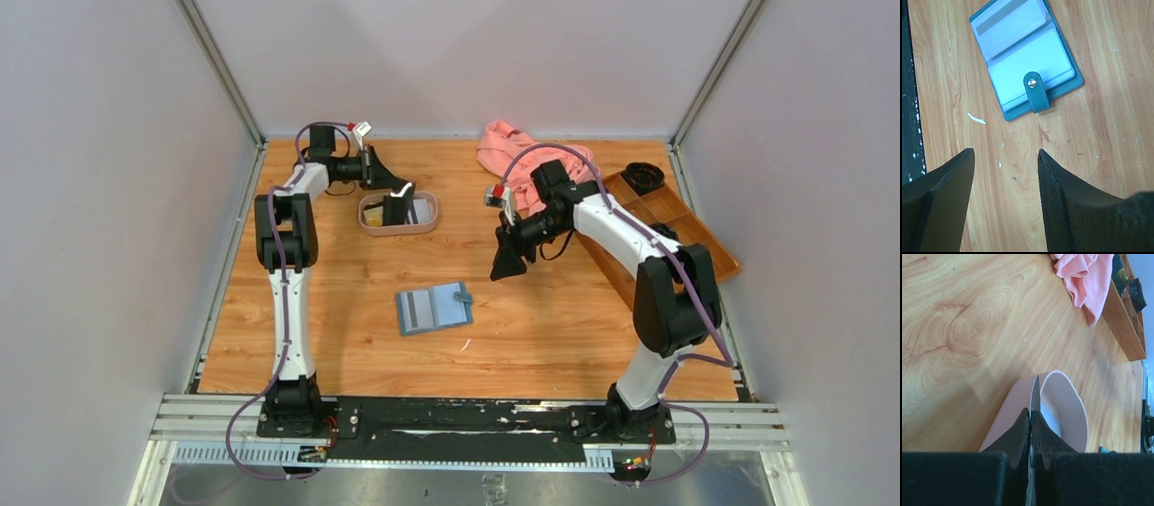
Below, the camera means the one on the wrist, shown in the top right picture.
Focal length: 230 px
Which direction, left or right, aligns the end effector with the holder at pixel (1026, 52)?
Right.
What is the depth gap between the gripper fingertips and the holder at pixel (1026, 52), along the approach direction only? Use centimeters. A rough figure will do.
15 cm.
